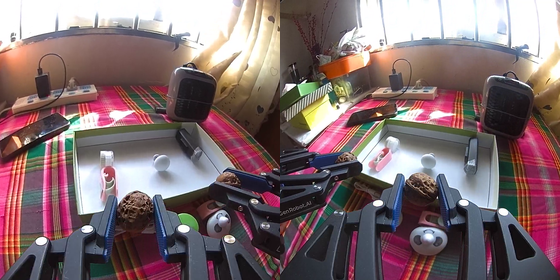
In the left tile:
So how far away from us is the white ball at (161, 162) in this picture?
approximately 22.7cm

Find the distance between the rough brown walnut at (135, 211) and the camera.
approximately 10.0cm

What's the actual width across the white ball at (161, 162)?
approximately 2.6cm

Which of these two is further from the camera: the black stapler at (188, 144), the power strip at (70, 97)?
the power strip

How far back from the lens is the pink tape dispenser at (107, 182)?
approximately 19.6cm

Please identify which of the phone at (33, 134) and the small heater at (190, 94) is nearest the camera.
the phone

